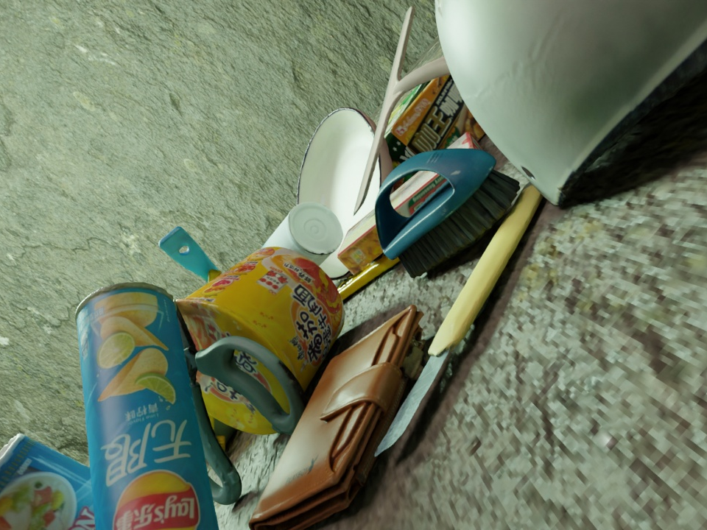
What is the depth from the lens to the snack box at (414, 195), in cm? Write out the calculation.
Edges: (469, 132), (345, 268)
True size parallel to the image plane ≈ 16.9 cm
Size in the image = √((469 - 345)² + (268 - 132)²) = 184 px
Focal length ≈ 680 px
Distance from the camera = focal length · true size / size in the image = 680 · 16.9 / 184 = 62.5 cm
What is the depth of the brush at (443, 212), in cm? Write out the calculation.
Edges: (385, 255), (491, 155)
True size parallel to the image plane ≈ 10.2 cm
Size in the image = √((491 - 385)² + (255 - 155)²) = 146 px
Distance from the camera = focal length · true size / size in the image = 680 · 10.2 / 146 = 47.5 cm
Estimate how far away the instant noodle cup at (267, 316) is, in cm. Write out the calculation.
Edges: (263, 247), (263, 434)
True size parallel to the image plane ≈ 15.9 cm
Size in the image = 434 - 247 = 187 px
Distance from the camera = focal length · true size / size in the image = 680 · 15.9 / 187 = 57.8 cm
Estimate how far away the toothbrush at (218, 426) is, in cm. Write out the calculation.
Edges: (211, 269), (225, 450)
True size parallel to the image plane ≈ 17.0 cm
Size in the image = √((225 - 211)² + (450 - 269)²) = 182 px
Distance from the camera = focal length · true size / size in the image = 680 · 17.0 / 182 = 63.5 cm
